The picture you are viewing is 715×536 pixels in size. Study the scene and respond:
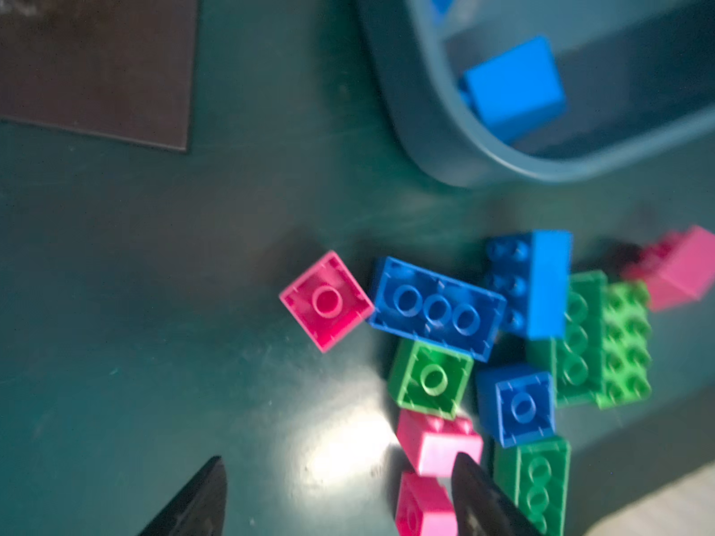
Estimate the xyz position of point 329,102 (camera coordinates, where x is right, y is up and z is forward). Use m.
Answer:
(-0.014, 0.076, 0.151)

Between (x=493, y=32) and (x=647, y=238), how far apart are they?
14.8 cm

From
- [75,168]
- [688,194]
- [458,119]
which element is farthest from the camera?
[688,194]

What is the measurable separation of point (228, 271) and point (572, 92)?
0.208 metres

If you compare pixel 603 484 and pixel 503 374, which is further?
pixel 603 484

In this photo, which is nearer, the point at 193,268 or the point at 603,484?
the point at 193,268

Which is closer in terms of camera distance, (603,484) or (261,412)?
(261,412)

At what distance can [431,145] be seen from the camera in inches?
4.88

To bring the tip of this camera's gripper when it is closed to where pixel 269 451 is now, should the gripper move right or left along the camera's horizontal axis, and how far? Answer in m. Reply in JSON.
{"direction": "left", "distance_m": 0.042}

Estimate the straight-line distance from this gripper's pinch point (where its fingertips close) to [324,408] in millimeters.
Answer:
73

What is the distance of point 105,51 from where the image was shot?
129 mm

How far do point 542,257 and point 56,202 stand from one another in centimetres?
22.7

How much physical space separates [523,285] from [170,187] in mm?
175

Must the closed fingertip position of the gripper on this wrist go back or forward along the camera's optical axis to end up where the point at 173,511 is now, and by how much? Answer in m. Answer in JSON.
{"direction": "back", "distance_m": 0.026}

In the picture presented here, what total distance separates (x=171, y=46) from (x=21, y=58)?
60mm

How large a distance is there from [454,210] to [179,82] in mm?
147

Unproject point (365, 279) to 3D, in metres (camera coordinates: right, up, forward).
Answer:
(0.004, -0.007, 0.162)

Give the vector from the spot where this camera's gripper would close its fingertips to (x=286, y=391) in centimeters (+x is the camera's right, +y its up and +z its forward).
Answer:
(-3.2, -0.7, 6.6)

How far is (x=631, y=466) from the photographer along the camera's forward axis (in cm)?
20.7

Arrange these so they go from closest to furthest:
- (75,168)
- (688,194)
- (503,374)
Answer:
(75,168), (503,374), (688,194)

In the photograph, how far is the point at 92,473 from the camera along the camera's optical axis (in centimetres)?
14.0

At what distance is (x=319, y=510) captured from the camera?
0.165 metres

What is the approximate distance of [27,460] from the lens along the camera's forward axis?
0.439 ft

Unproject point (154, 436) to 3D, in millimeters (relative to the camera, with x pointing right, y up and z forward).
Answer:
(-105, -81, 145)

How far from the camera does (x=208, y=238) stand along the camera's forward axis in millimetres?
145

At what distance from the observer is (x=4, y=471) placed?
13.2cm

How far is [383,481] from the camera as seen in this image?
0.563ft
